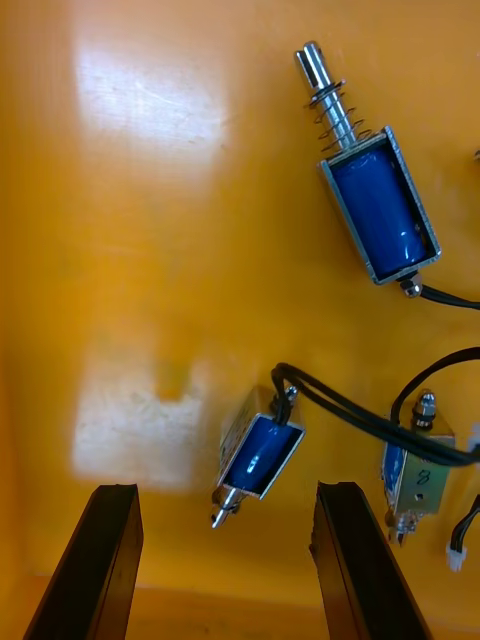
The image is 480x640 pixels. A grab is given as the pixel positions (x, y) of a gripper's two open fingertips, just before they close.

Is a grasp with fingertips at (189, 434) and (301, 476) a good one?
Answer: Yes

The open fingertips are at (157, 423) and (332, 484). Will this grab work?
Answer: Yes

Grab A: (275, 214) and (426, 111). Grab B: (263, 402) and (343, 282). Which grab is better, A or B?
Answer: A

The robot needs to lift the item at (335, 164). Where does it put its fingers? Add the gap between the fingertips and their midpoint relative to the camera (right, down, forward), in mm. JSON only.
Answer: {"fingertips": [[281, 220], [436, 135]], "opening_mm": 39, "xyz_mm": [29, -30, 91]}

